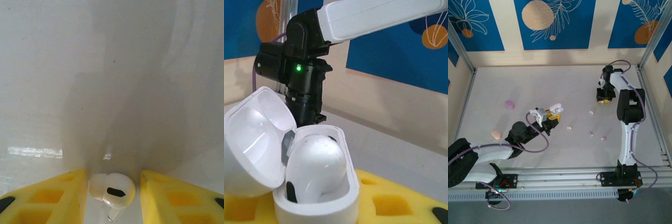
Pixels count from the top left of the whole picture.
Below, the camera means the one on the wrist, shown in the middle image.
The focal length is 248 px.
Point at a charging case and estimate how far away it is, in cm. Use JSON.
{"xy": [317, 207], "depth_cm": 5.3}
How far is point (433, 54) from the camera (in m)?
0.62
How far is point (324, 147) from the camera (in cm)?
6.3
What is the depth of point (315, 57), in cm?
40.5
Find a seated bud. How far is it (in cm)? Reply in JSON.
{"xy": [316, 163], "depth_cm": 6.1}
